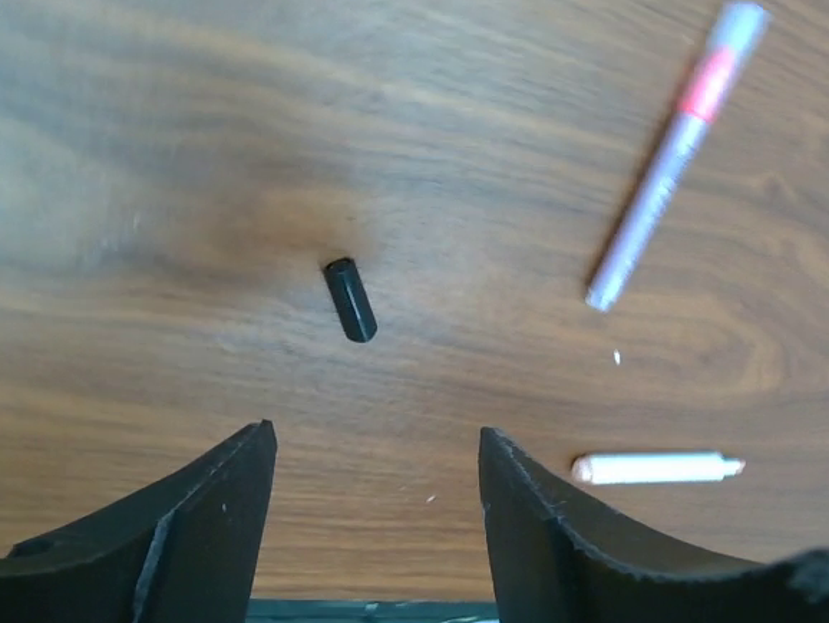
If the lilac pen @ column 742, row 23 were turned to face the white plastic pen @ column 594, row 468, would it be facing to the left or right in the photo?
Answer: left
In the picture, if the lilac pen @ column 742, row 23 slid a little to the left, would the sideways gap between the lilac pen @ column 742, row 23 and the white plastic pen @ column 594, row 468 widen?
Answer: no
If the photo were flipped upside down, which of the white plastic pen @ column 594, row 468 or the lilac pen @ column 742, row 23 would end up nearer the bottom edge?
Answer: the lilac pen
